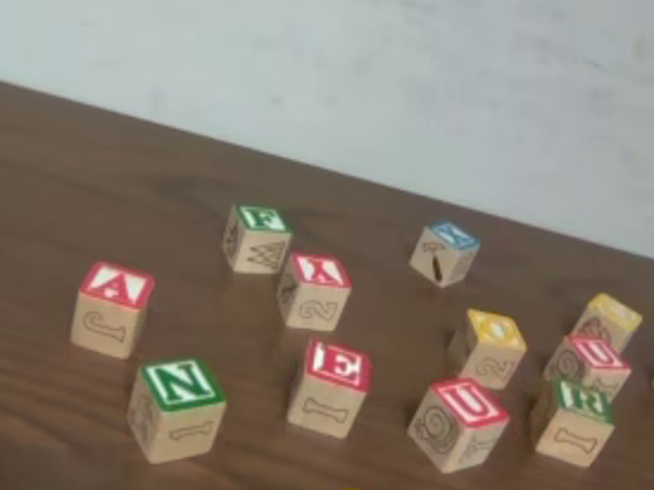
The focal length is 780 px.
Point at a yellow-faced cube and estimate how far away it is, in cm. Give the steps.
Location: (486, 350)
Edge pixels: (455, 333), (519, 365)
Span in the image = sqrt((519 - 455)^2 + (365 - 333)^2) = 72 px
Actual span ≈ 3.8 cm
Distance = focal length * actual span / span in the image = 780 * 3.8 / 72 = 41.2 cm
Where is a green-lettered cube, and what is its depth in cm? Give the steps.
Location: (179, 403)
Edge pixels: (177, 360), (177, 457)
Span in the image = 457 - 360 = 97 px
Actual span ≈ 4.0 cm
Distance = focal length * actual span / span in the image = 780 * 4.0 / 97 = 32.2 cm
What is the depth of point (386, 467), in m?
0.357
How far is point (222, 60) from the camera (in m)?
0.586
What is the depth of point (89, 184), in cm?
49.8
